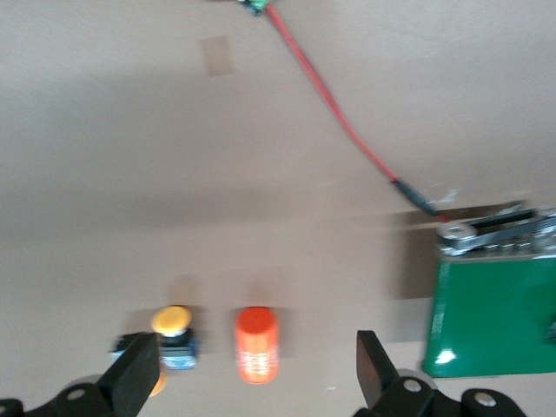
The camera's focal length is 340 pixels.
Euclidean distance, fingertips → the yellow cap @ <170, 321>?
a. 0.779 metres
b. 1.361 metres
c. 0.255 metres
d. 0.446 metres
c.

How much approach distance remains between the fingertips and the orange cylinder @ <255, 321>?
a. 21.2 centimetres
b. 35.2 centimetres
a.

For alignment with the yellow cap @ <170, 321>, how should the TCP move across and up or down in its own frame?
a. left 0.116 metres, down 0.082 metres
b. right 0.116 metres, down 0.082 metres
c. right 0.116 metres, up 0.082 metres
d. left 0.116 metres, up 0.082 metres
a.

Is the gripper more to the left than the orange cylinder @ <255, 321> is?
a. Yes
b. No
b.

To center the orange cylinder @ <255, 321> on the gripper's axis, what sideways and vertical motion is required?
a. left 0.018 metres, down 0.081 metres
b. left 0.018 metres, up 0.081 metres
a.

